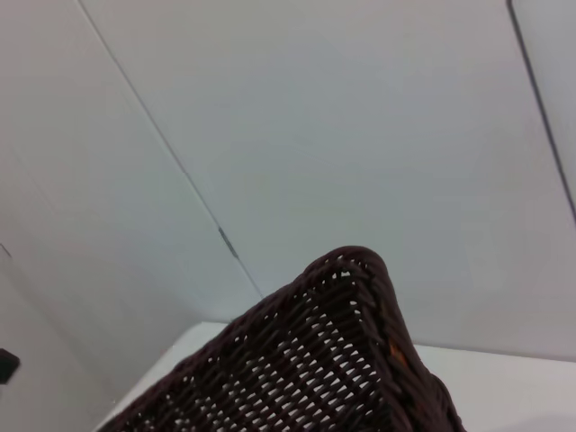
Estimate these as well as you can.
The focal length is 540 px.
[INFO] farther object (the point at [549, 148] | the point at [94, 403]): the point at [94, 403]
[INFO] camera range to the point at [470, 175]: 417 mm
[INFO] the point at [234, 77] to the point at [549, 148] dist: 269 mm
